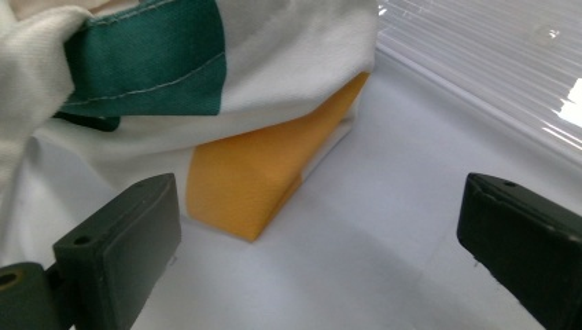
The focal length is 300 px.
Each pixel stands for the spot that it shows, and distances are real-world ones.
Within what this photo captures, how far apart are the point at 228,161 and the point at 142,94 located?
52 millimetres

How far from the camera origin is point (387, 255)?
0.461ft

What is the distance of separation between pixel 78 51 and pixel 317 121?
0.096 metres

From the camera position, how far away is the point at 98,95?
10.5cm

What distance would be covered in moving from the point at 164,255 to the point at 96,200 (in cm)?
12.4

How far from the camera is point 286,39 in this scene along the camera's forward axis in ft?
0.390

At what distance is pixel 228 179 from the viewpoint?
0.144 metres

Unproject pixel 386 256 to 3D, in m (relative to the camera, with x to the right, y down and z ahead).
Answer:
(0.045, 0.043, 0.140)

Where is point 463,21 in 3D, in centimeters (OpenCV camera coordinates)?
(12.3, -10.2, 21.1)

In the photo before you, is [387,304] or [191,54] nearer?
[191,54]

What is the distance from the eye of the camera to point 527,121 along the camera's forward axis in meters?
0.166

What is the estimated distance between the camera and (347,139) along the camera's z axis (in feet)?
0.573

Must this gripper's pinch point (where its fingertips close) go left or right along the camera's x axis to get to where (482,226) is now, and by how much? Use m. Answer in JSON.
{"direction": "right", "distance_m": 0.044}

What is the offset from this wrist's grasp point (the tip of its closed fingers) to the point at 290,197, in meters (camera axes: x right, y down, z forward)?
(-0.009, 0.011, 0.048)

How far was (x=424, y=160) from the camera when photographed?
0.162m

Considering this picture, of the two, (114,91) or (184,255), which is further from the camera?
(184,255)

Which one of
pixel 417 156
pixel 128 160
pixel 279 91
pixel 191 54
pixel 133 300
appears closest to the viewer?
pixel 133 300

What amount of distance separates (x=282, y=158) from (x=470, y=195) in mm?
82

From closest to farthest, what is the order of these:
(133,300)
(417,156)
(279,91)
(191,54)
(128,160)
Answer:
1. (133,300)
2. (191,54)
3. (279,91)
4. (128,160)
5. (417,156)

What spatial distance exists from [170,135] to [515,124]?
7.16 inches

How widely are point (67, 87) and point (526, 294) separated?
14.4 cm

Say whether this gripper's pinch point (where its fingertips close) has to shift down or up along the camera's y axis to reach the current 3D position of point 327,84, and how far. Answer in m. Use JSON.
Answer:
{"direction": "up", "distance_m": 0.040}

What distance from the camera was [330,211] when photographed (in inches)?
6.09

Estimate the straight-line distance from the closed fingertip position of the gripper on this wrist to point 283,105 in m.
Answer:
0.033

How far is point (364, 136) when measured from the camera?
0.174 m

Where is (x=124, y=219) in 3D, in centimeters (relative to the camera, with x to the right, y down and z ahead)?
(-3.7, 1.2, 6.7)

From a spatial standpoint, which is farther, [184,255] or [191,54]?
[184,255]
